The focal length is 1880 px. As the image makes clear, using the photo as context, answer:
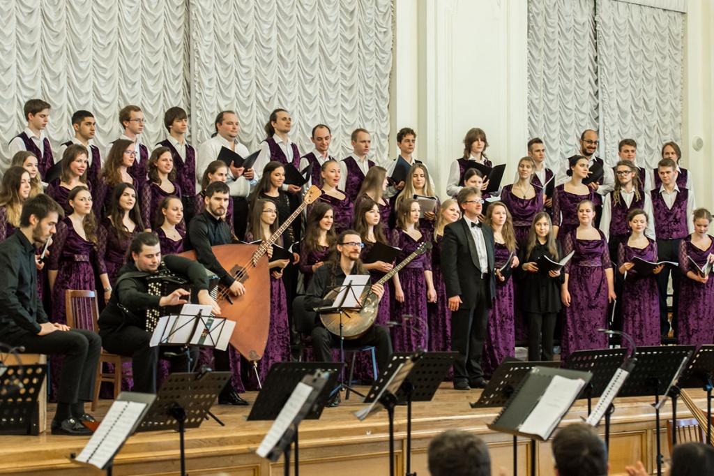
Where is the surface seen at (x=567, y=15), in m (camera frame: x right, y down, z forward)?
(2.65, -2.80, 23.67)

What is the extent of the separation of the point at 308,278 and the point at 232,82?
454cm

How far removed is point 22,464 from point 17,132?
7.68 metres

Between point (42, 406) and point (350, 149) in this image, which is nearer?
point (42, 406)

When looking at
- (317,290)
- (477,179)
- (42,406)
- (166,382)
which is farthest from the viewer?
(477,179)

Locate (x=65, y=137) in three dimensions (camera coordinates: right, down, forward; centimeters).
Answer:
(-271, -93, 1747)

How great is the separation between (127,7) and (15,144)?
151 inches

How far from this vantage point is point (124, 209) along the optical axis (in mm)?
13641

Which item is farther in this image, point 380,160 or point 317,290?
point 380,160

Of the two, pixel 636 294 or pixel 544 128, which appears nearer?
pixel 636 294

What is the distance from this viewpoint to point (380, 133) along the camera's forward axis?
21141 millimetres

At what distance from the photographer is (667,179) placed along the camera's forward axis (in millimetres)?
18594

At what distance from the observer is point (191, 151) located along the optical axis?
1585 cm

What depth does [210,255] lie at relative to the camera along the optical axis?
13.1 metres

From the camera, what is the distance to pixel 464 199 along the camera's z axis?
15242 millimetres

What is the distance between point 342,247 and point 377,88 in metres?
7.48

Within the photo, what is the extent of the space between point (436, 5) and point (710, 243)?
501 cm

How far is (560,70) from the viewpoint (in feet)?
77.4

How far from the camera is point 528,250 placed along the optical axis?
16.3 metres

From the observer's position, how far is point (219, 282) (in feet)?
43.0

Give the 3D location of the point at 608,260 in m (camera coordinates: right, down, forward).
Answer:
(2.23, 0.20, 16.69)

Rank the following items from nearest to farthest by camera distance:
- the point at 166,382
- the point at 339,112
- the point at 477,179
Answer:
the point at 166,382, the point at 477,179, the point at 339,112

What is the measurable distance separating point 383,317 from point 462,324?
639 mm
